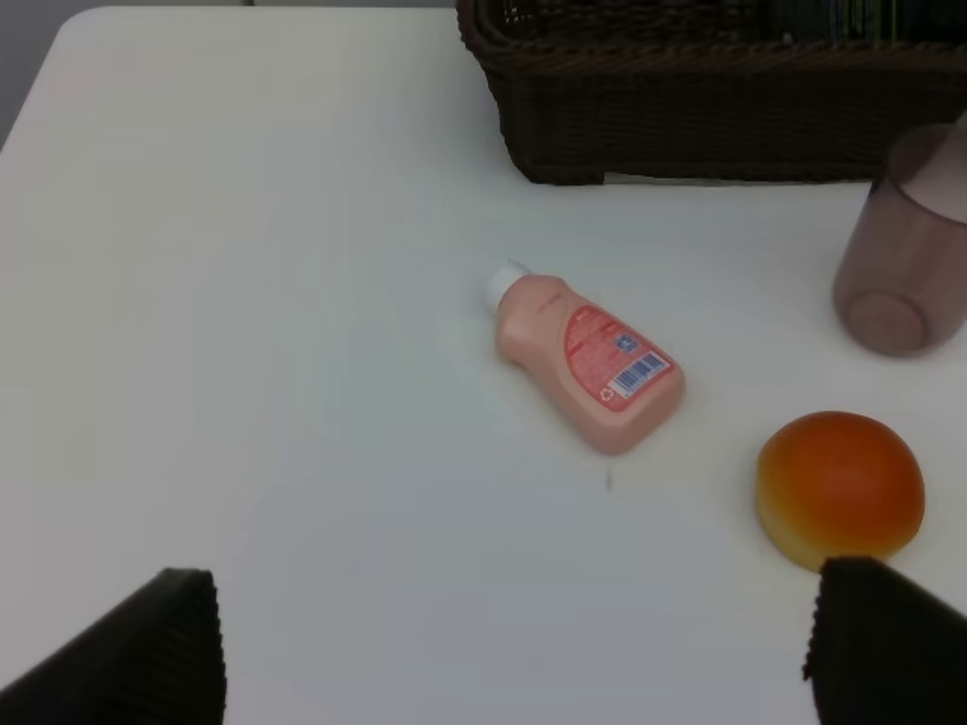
Operator: Looking at the picture, would you say the pink squat plastic bottle is left or right of the bun?
Robot: left
Operator: Reply with right or left: which side of the dark brown basket near x=667, y=89 is the bun on in the image?
Robot: right
Operator: Looking from the bun in the image, is the dark brown basket near x=667, y=89 up or down?
Robot: up
Operator: In the robot's view, is the pink squat plastic bottle narrower than 3 cm?
Robot: nope
Operator: The bun remains still. In the picture, must the pink squat plastic bottle travel down or up to get to it?
Robot: down
